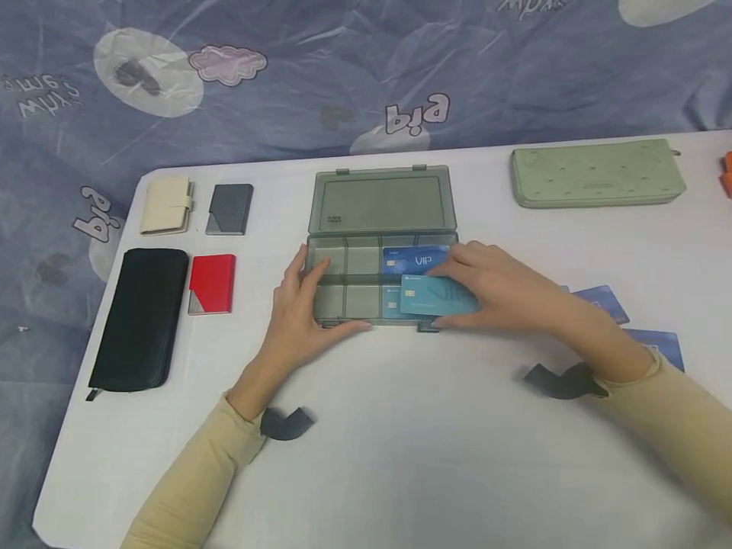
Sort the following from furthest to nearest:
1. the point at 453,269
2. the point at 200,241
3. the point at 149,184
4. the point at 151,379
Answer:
the point at 149,184 > the point at 200,241 > the point at 151,379 > the point at 453,269

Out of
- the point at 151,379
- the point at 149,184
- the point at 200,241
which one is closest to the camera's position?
the point at 151,379

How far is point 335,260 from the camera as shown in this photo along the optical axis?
0.512 metres

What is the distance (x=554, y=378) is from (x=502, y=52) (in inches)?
17.49

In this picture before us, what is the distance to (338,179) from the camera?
0.557 meters

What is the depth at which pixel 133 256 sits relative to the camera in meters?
0.526

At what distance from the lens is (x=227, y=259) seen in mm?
515

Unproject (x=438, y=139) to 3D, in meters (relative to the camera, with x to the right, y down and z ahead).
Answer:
(0.120, -0.251, 0.618)

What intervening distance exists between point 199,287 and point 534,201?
0.478m

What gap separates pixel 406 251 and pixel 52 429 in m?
0.546

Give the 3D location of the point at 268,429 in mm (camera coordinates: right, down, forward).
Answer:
(-110, 193, 394)

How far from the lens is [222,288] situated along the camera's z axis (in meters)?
0.498

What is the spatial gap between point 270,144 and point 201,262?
0.240 metres

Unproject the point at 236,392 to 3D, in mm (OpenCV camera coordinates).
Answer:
(-148, 150, 397)

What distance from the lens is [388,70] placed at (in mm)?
470

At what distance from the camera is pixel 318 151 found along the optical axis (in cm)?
60.5

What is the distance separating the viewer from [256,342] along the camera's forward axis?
19.10 inches

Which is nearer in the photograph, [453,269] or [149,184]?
[453,269]

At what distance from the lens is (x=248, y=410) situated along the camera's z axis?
0.384 m

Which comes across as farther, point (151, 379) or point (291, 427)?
point (151, 379)

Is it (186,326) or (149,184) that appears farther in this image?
(149,184)

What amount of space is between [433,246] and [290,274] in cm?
20.1

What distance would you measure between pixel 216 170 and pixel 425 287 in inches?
17.01
